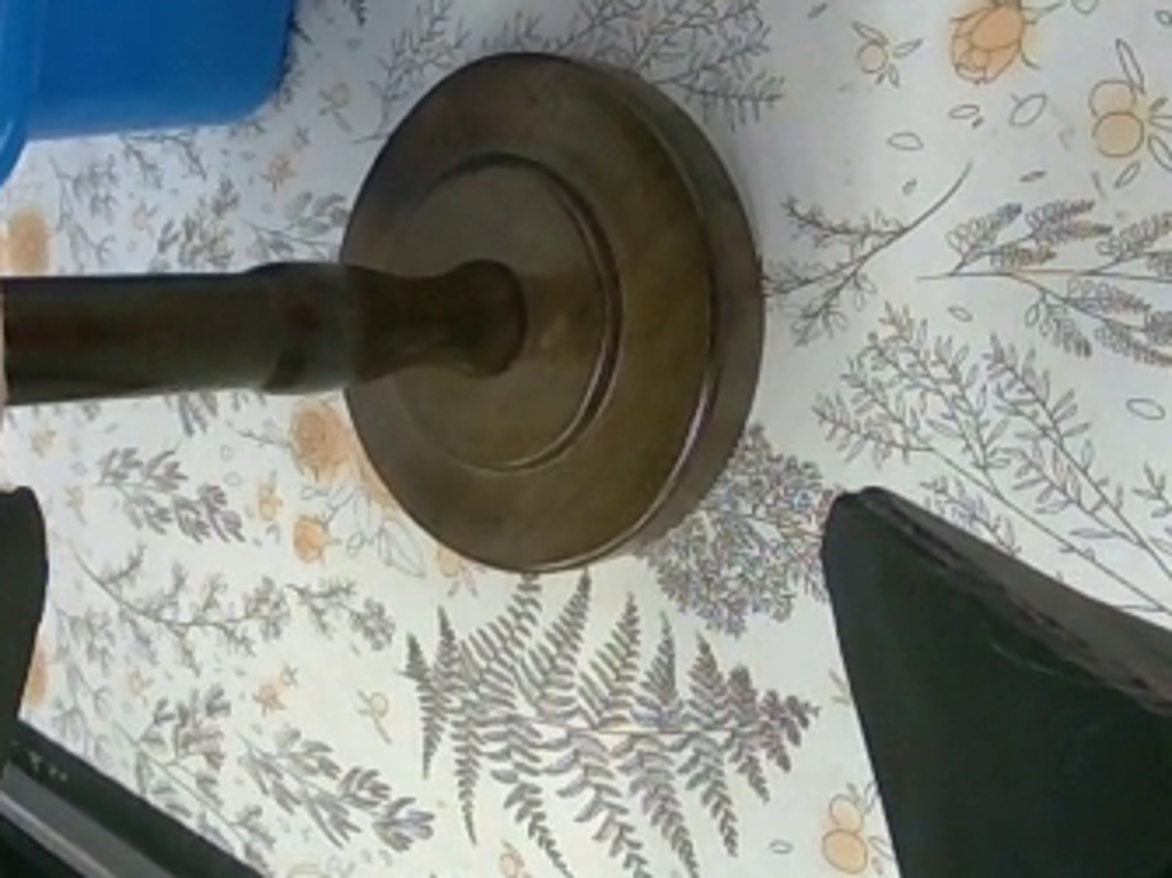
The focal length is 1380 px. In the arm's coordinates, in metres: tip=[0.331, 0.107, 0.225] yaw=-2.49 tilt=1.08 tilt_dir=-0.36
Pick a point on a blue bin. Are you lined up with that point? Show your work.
Blue bin: at (131, 12)
Going straight down, the gripper lands at: (1136, 399)
Offset right in the picture ≈ -0.273 m
Offset up in the picture ≈ 0.114 m
Picture right, in the arm's axes = (cos(yaw), sin(yaw)) = (cos(-2.49), sin(-2.49)) = (-0.795, -0.606)
Picture up, in the arm's axes = (-sin(yaw), cos(yaw)) = (0.606, -0.795)
Move = offset right × picture right + offset up × picture up = -0.273 × (-0.795, -0.606) + 0.114 × (0.606, -0.795) = (0.286, 0.075) m
Target = tip + move = (0.331, 0.107) + (0.286, 0.075) = (0.617, 0.182) m
Length of the move = √(0.286² + 0.075²) = 0.296 m
Lined up (within 0.02 m)? 0.296 ≥ 0.02, so no
